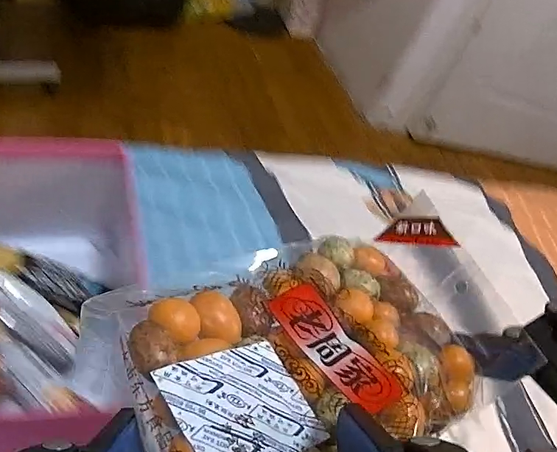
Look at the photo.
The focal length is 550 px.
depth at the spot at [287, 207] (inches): 22.9
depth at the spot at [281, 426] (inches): 5.7
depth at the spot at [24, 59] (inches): 50.4
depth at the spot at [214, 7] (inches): 66.6
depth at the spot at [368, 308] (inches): 7.5
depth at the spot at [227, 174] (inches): 22.9
